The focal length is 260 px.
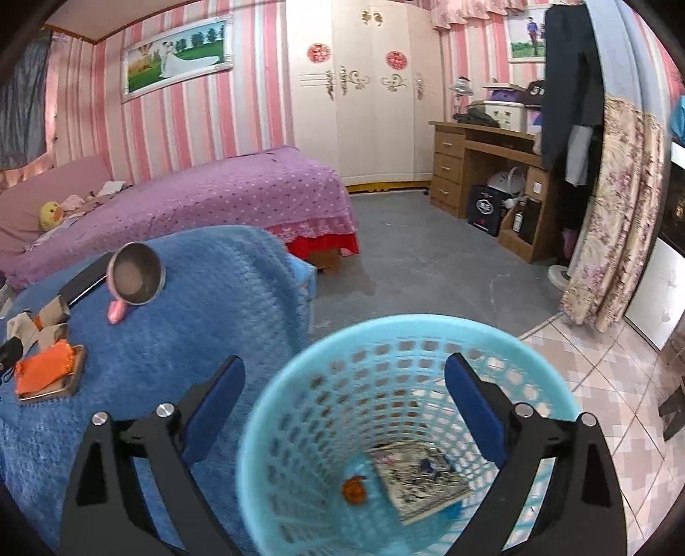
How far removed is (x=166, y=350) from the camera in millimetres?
198

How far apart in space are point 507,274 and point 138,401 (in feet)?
4.77

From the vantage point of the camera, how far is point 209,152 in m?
2.33

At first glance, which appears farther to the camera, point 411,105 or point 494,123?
point 411,105

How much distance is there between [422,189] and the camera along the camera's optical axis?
8.394 feet

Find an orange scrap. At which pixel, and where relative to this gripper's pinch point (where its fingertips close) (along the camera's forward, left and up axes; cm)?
(353, 490), offset (13.4, -1.2, -23.6)

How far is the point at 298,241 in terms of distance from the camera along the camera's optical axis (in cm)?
104.9

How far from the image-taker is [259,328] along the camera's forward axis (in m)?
0.27

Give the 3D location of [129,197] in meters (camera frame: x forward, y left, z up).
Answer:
(1.246, 1.412, 0.547)

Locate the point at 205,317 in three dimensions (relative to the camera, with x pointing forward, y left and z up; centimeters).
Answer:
(23.6, 13.7, -3.6)

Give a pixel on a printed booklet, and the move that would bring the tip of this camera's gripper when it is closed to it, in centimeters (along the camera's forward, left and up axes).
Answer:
[420,479], offset (10.6, -8.9, -19.7)

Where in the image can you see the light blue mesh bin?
(300, 385)

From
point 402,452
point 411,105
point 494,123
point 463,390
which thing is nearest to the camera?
point 463,390

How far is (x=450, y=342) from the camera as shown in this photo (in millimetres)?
229

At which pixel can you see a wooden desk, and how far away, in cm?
(480,171), 163.7 cm

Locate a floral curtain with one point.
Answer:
[617,205]

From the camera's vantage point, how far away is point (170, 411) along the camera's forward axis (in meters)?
0.06

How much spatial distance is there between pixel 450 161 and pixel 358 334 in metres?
1.95

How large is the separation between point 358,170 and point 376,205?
487 millimetres

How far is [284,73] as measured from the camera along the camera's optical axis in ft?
6.90

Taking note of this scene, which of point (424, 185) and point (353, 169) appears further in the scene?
point (424, 185)

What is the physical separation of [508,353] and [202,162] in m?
3.04
